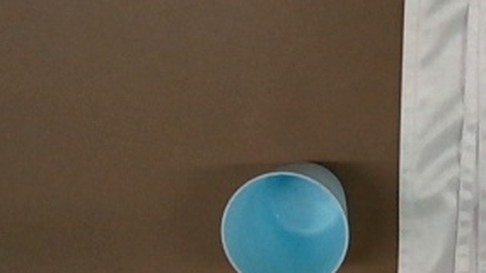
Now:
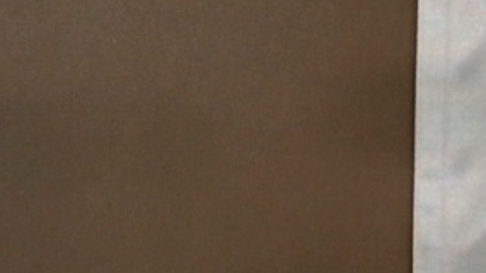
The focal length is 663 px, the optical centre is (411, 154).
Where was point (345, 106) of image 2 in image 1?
[368, 77]
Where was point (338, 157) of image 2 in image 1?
[365, 101]
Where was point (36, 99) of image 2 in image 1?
[224, 72]
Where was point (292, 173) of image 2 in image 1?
[343, 108]
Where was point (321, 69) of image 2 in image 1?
[358, 60]
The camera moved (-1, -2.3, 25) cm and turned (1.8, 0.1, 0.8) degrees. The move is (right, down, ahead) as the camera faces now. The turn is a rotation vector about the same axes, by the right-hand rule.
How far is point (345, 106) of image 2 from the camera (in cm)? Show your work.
Same point in image 1: (368, 77)
Lens distortion: small
Corrected for the turn = (368, 77) rotated by (-1.8, -0.1, -0.8) degrees = (366, 99)
Shift in x = 366 - 345 = 21 px
Pixels from centre = 366 - 411 = -45 px
Depth = (focal length * move right - pixels from centre * move ahead) / shift = (663 * (-1) - (-45) * 25) / 21 = (-663 - (-1125)) / 21 = 462 / 21 = 22.0 cm
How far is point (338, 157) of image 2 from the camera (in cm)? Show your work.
Same point in image 1: (365, 101)
Lens distortion: small
Corrected for the turn = (365, 101) rotated by (-1.8, -0.1, -0.8) degrees = (363, 123)
Shift in y = 123 - 157 = -34 px
Pixels from centre = 123 - 154 = -31 px
Depth = (focal length * move down - pixels from centre * move ahead) / shift = (663 * (-2.3) - (-31) * 25) / (-34) = (-1524.9 - (-775)) / (-34) = -749.9 / (-34) = 22.1 cm
